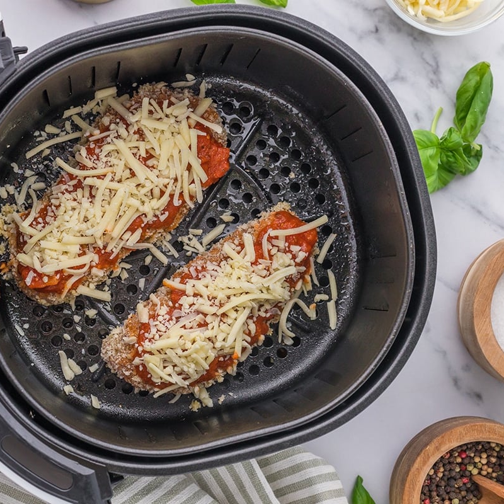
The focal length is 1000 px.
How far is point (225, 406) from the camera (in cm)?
57.9
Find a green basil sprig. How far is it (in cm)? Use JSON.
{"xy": [457, 135], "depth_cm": 59.2}
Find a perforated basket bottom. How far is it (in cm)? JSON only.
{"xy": [241, 193], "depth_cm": 58.5}
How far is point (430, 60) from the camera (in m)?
0.61
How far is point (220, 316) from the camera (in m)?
0.56
